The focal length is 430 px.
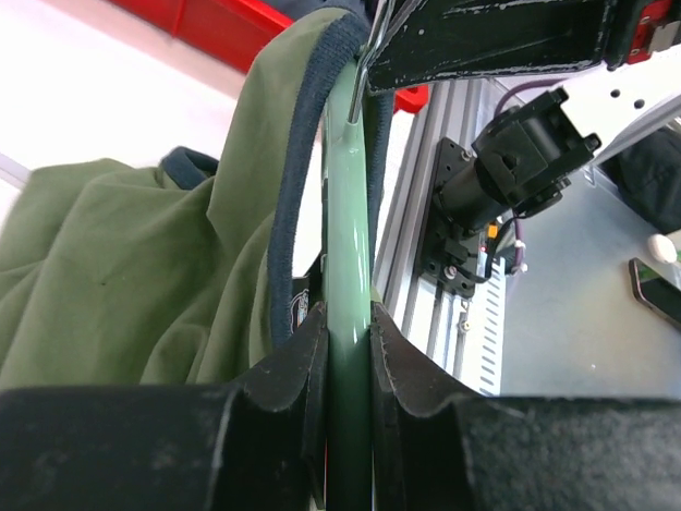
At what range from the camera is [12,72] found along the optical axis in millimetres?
290

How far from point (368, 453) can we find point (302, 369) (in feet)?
0.098

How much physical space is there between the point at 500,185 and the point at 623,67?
0.125 m

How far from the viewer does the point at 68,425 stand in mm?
33

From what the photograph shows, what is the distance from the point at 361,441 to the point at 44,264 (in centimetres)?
18.8

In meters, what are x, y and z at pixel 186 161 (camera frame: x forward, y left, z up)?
(0.278, 0.100, 0.061)

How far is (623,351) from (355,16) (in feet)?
1.827

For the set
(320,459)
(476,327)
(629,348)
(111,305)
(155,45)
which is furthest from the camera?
(629,348)

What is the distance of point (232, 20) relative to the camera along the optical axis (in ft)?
1.126

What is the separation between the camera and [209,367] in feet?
0.676

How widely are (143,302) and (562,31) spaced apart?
0.225 metres

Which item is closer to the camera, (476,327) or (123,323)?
(123,323)

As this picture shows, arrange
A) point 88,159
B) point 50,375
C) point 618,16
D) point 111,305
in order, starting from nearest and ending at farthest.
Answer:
point 618,16 < point 50,375 < point 111,305 < point 88,159

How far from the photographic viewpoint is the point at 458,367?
383 mm

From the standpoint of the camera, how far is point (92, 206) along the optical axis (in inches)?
8.86

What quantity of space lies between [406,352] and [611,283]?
605 millimetres

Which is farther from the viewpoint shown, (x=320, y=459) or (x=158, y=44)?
(x=158, y=44)

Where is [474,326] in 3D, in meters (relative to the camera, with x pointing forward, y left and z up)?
(0.415, -0.132, -0.070)

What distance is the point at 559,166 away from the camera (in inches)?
13.16

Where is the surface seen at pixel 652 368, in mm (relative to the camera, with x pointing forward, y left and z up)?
(544, -408, -148)

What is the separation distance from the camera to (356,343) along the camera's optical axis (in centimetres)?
10.9

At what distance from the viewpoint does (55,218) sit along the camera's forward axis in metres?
0.234

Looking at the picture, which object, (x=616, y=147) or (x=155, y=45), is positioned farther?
(x=616, y=147)
